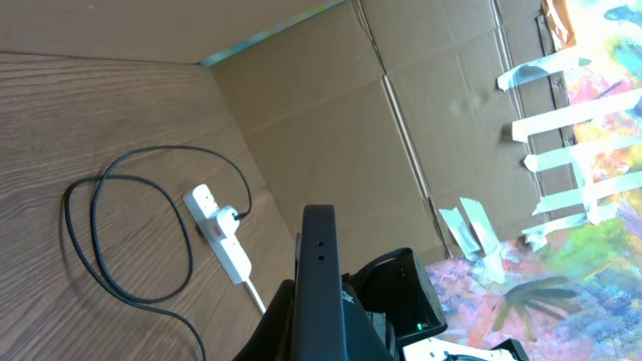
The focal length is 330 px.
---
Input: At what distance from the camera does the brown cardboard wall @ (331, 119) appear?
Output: 92 cm
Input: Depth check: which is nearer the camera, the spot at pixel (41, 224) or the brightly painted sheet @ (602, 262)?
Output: The spot at pixel (41, 224)
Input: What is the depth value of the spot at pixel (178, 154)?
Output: 63 cm
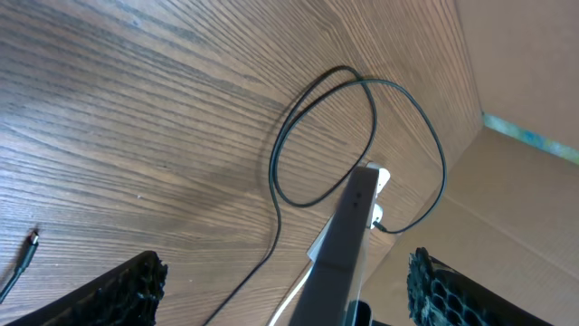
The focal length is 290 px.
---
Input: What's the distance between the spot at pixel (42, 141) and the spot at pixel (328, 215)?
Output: 41 cm
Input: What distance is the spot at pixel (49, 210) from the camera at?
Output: 23 cm
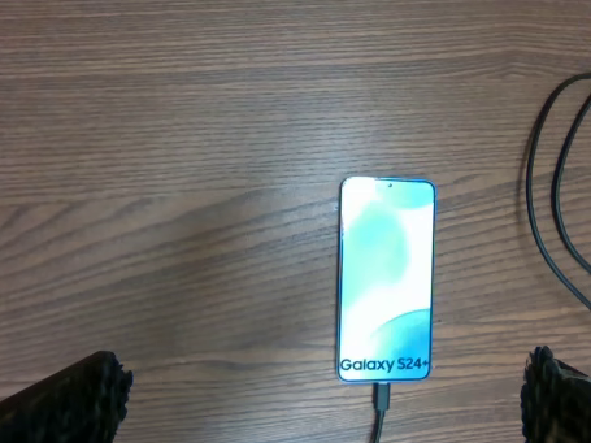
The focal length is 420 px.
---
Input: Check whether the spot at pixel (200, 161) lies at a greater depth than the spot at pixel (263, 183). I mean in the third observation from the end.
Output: No
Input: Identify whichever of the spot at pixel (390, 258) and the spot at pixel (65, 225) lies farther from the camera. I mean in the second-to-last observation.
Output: The spot at pixel (390, 258)
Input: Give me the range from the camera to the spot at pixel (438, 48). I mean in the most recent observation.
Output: 34 cm
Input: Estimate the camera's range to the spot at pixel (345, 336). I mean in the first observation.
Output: 6 cm
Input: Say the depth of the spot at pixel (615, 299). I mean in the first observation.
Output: 102 cm
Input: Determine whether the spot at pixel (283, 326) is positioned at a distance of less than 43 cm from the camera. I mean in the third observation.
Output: Yes
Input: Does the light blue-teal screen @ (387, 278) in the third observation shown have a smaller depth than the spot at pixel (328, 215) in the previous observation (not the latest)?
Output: Yes
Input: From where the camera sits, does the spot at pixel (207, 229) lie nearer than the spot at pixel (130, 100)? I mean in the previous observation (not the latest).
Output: No
